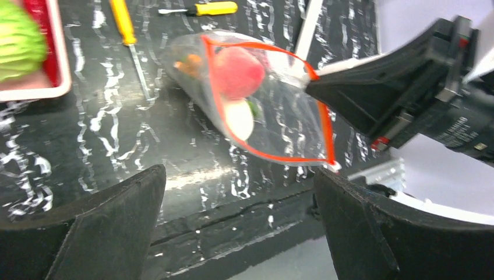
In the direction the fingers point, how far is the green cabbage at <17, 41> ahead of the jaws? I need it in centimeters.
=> about 18.1 centimeters
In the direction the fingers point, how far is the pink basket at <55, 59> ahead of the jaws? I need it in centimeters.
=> about 19.9 centimeters
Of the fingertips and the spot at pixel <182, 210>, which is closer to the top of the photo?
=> the fingertips
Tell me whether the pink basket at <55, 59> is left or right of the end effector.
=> left
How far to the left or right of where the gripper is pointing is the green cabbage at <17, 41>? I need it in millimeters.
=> 248 millimeters to the left
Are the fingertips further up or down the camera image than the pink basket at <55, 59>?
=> down
